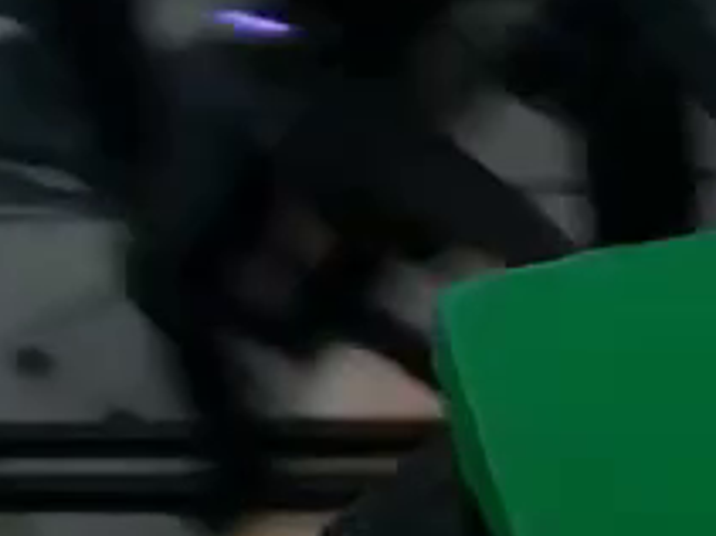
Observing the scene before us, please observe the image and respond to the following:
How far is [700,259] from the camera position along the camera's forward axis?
81mm

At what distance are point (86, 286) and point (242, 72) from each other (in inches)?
91.37

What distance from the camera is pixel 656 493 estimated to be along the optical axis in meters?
0.072

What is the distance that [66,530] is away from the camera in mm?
776

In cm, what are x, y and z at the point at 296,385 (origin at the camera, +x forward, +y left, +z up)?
(80.2, 4.0, -8.3)

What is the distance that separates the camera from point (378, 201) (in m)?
0.225

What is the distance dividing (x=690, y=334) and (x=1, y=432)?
2.619 feet

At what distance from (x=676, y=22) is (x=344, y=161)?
0.236ft

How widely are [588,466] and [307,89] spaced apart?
6.70 inches

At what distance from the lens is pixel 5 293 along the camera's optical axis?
256.0 centimetres

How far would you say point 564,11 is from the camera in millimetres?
236

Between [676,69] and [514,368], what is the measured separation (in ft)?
0.411

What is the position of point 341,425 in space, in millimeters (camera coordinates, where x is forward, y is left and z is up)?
(739, 8, -103)

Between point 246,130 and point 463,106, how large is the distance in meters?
0.046

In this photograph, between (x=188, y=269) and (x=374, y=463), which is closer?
(x=188, y=269)

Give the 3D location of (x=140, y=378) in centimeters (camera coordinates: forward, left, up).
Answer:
(212.6, 38.4, -20.1)

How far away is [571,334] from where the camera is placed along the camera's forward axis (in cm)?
7.9

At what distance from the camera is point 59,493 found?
0.757 metres

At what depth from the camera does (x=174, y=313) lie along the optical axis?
242 millimetres
